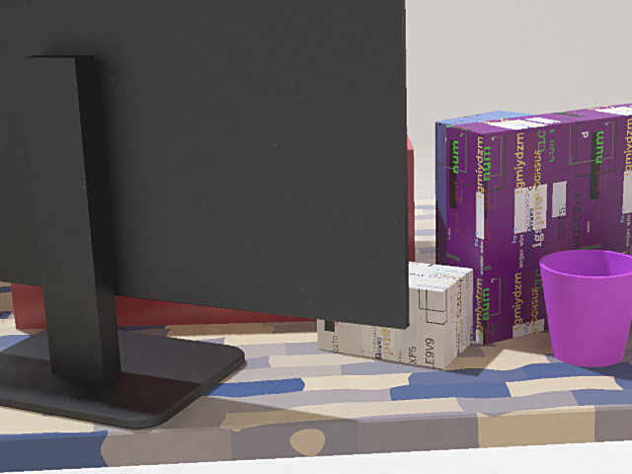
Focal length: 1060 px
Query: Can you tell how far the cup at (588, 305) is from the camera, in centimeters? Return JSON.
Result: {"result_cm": 88.8}
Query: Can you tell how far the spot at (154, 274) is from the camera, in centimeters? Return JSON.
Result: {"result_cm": 87.3}
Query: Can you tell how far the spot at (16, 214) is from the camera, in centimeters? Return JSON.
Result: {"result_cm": 91.9}
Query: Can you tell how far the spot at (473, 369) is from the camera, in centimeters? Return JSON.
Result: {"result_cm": 91.4}
